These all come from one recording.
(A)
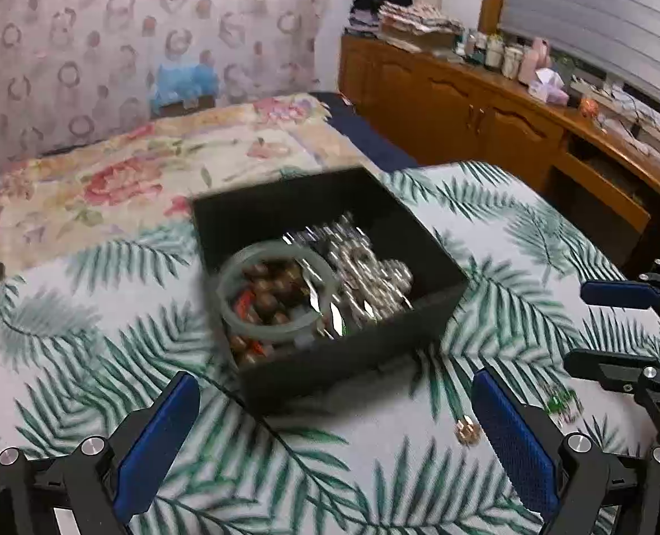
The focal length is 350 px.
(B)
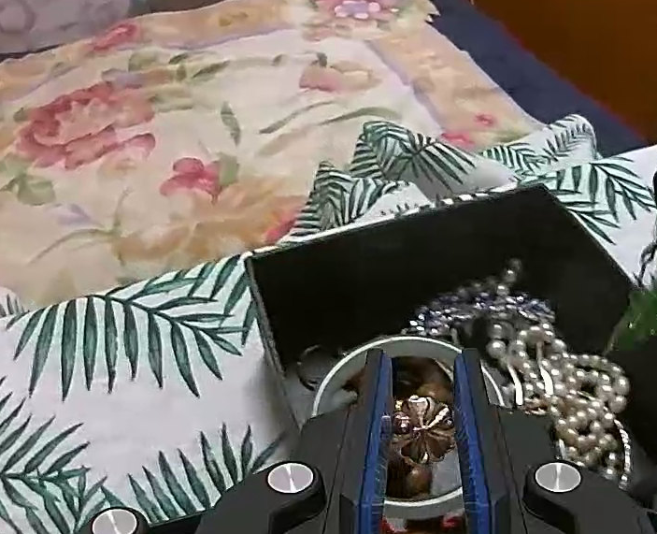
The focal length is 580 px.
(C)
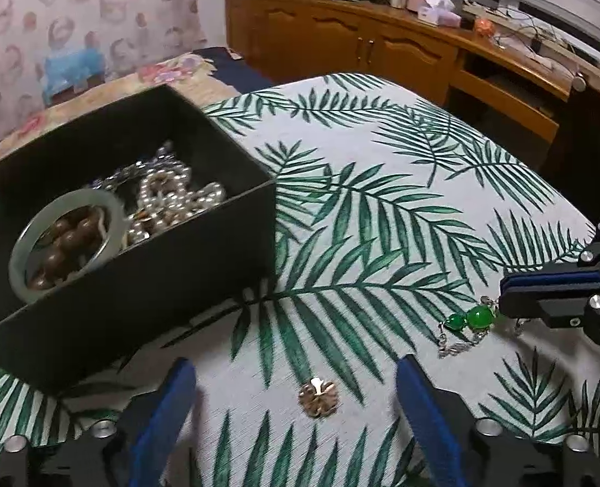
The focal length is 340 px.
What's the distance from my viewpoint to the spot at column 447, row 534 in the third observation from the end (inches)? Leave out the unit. 5.0
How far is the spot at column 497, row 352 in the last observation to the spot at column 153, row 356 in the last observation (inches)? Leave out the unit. 6.4
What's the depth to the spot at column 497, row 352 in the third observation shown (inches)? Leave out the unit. 5.5
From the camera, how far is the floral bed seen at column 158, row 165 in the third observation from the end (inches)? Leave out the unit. 36.3
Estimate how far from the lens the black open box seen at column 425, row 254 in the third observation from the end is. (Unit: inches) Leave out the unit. 8.0
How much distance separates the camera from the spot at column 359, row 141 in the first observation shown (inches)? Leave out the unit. 43.0
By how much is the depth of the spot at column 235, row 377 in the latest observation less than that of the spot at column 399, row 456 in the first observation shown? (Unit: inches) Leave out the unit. 1.3
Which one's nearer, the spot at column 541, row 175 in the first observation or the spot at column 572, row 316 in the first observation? spot at column 572, row 316 in the first observation
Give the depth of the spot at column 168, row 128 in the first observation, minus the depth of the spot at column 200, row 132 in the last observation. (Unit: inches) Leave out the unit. 36.7
